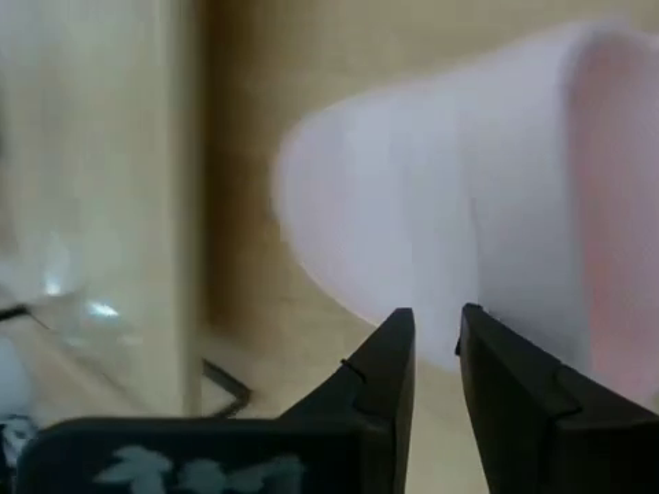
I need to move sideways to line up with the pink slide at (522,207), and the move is 2.4 cm right.
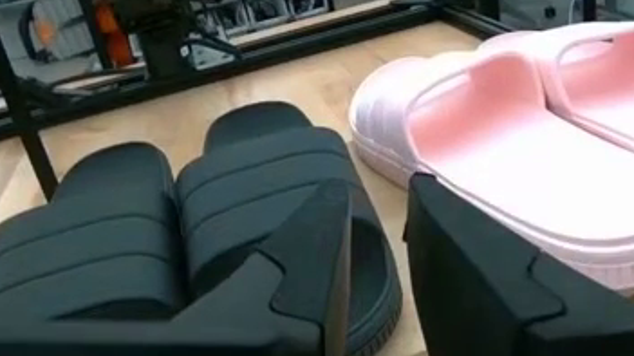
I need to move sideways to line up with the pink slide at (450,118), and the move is 6.9 cm right.
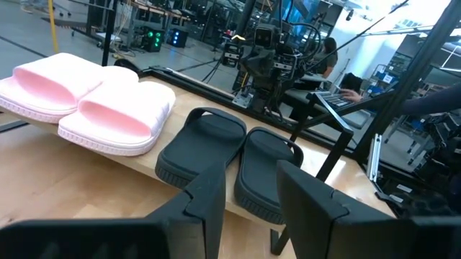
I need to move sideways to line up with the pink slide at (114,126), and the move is 15.1 cm left.
